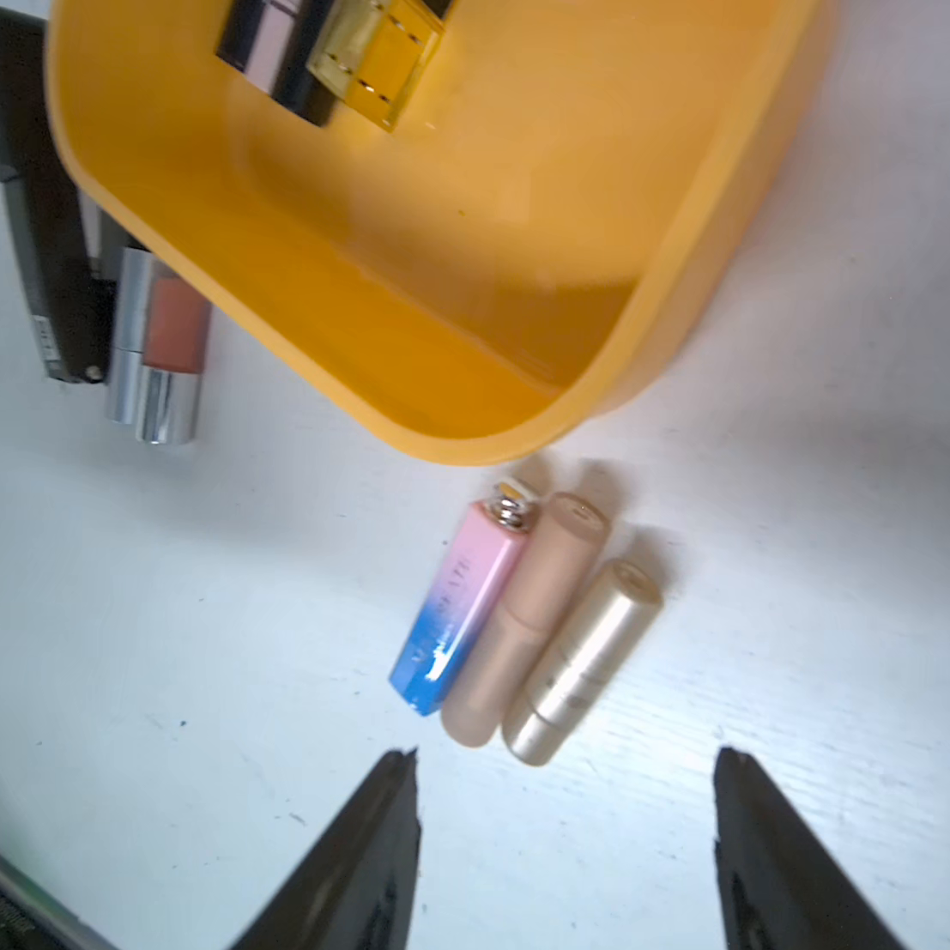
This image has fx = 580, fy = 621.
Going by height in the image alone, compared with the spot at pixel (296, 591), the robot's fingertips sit lower.
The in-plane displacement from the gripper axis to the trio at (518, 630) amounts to 12 millimeters to the left and 36 millimeters down.
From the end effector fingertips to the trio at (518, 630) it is 82 millimeters.
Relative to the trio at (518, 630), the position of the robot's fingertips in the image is lower.
